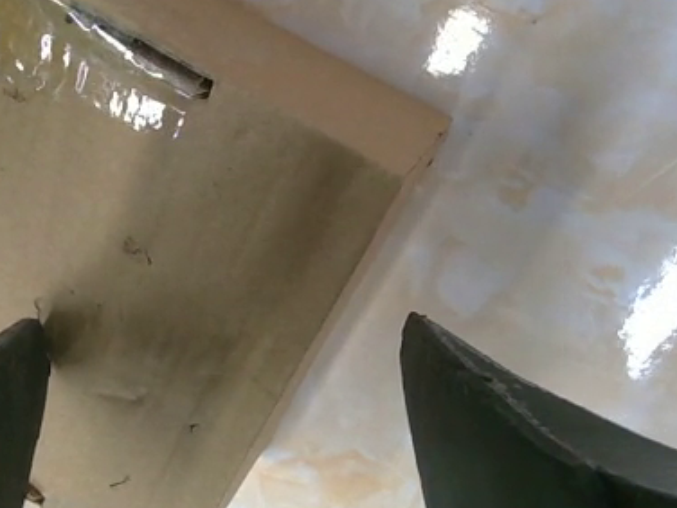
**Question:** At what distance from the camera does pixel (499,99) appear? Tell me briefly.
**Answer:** It's about 16.2 centimetres away.

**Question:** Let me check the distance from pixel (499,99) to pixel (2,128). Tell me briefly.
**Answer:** About 10.6 centimetres.

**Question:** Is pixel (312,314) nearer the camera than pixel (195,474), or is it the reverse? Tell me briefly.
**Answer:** Pixel (312,314) is closer.

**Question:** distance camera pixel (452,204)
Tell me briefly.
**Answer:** 17.2 centimetres from the camera.

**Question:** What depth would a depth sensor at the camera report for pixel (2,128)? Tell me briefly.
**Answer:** Somewhere near 12.8 centimetres.

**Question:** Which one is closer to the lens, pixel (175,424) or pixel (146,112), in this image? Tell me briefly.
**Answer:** Pixel (146,112) is closest.

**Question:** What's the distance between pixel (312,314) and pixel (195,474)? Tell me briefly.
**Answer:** My estimate is 4.7 centimetres.

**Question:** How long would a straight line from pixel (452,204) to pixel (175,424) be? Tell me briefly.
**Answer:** Best guess: 8.2 centimetres.

